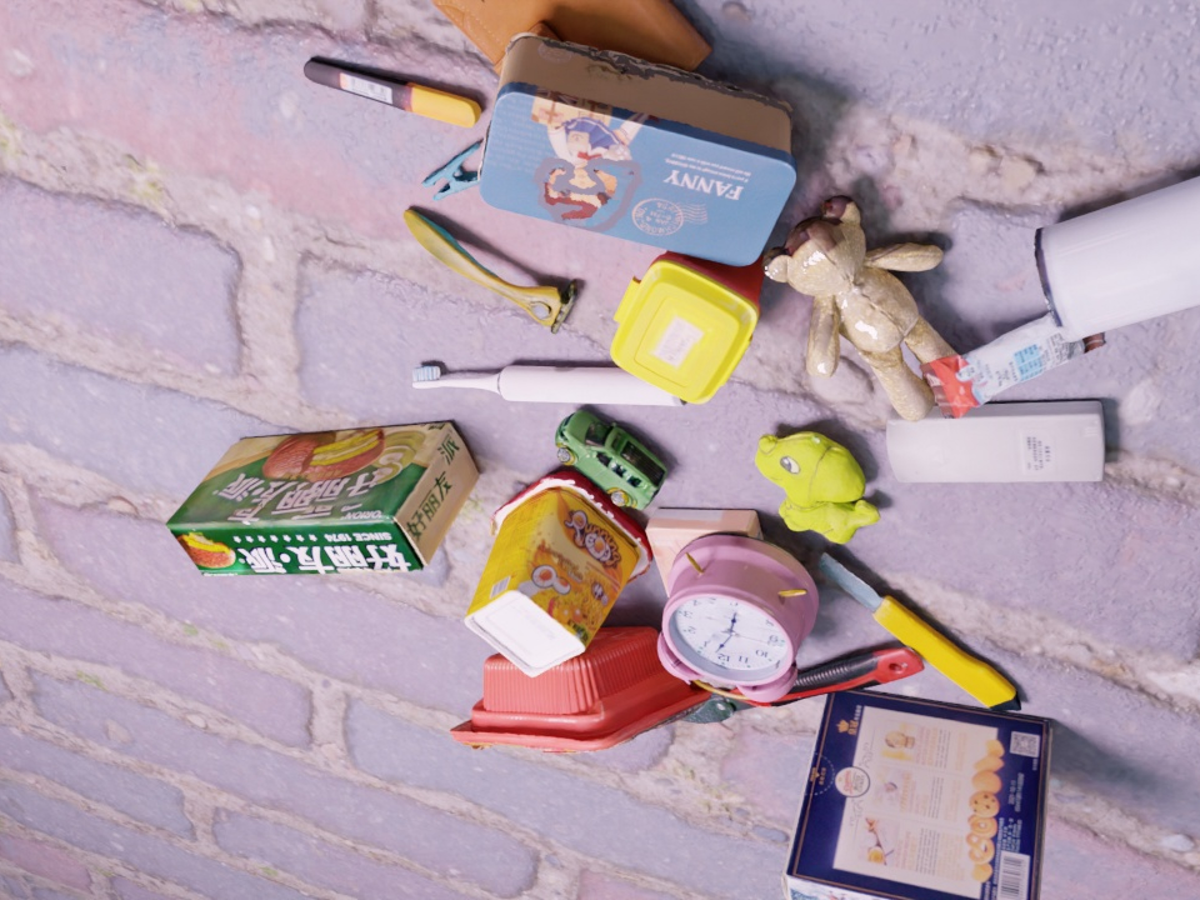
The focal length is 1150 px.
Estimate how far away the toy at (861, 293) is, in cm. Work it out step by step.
Edges: (768, 252), (955, 354)
Real size across the view ~ 13.0 cm
Size in the image = sqrt((955 - 768)**2 + (354 - 252)**2) = 213 px
Distance from the camera = focal length * real size / size in the image = 1150 * 13.0 / 213 = 70.2 cm
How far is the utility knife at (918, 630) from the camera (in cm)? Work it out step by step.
Edges: (819, 560), (1018, 708)
Real size across the view ~ 19.2 cm
Size in the image = sqrt((1018 - 819)**2 + (708 - 560)**2) = 248 px
Distance from the camera = focal length * real size / size in the image = 1150 * 19.2 / 248 = 89.0 cm
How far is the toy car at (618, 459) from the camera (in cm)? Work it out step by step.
Edges: (562, 420), (658, 493)
Real size across the view ~ 9.0 cm
Size in the image = sqrt((658 - 562)**2 + (493 - 420)**2) = 121 px
Distance from the camera = focal length * real size / size in the image = 1150 * 9.0 / 121 = 85.5 cm
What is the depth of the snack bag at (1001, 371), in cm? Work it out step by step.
Edges: (939, 408), (1101, 333)
Real size across the view ~ 10.7 cm
Size in the image = sqrt((1101 - 939)**2 + (408 - 333)**2) = 179 px
Distance from the camera = focal length * real size / size in the image = 1150 * 10.7 / 179 = 68.7 cm
